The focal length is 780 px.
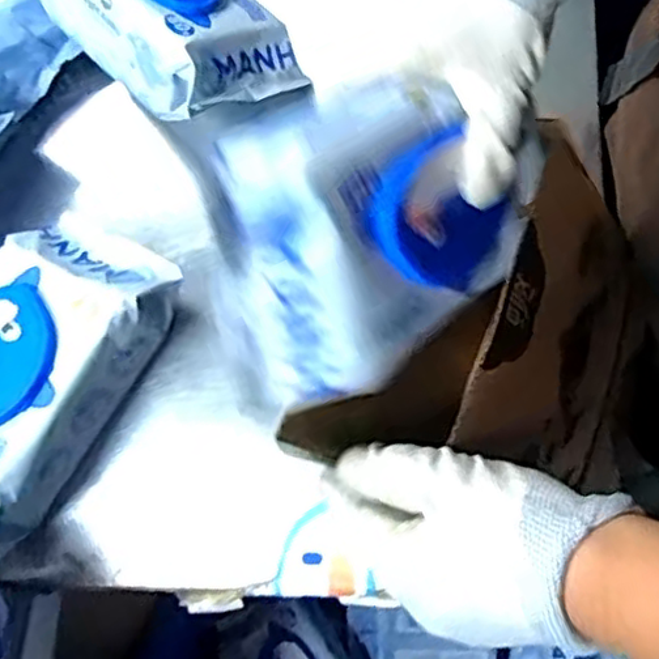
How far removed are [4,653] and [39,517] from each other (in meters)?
0.086

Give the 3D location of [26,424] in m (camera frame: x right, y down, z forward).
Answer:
(-0.180, 0.052, 0.540)

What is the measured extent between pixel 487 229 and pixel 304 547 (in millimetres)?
277

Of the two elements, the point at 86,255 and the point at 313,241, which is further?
the point at 86,255

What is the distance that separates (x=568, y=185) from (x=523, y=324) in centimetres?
8.2

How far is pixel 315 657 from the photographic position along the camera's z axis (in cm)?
96.7

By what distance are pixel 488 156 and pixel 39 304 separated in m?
0.331

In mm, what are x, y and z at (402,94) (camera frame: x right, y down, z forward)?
(34, -110, 351)

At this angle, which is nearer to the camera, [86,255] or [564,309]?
[564,309]

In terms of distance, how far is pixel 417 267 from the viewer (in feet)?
1.159

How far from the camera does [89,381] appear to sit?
560 mm

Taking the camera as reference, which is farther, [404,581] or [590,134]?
[590,134]

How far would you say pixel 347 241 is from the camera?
324 mm

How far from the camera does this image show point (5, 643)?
0.589m

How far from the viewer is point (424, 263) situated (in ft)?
1.162

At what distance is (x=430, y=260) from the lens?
0.356m

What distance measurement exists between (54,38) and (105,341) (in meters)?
0.270

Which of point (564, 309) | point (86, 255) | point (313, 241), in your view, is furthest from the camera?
point (86, 255)

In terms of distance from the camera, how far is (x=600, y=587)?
305 mm

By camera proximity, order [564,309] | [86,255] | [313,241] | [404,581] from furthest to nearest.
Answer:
[86,255]
[564,309]
[404,581]
[313,241]

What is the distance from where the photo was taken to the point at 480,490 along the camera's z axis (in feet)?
1.099

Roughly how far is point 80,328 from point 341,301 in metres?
0.262

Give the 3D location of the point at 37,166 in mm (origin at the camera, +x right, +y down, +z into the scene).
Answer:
(-229, -137, 670)
